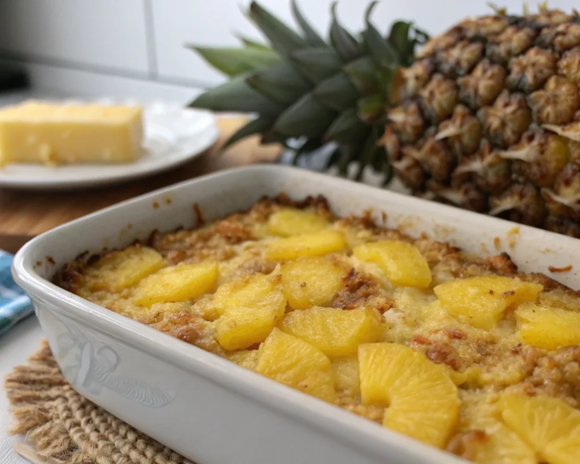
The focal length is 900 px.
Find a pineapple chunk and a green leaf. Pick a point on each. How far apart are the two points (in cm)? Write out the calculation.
Pineapple chunk: pixel (485, 297), depth ≈ 40.0 cm
Green leaf: pixel (236, 98), depth ≈ 57.5 cm
Difference across the image ≈ 16.6 cm
Depth difference = 57.5 - 40.0 = 17.5 cm
Straight-line distance = sqrt(difference across the image^2 + depth difference^2) = sqrt(16.6^2 + 17.5^2) = 24.1 cm
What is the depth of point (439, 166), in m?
0.49
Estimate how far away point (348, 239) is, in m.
0.47
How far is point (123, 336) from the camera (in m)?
0.36
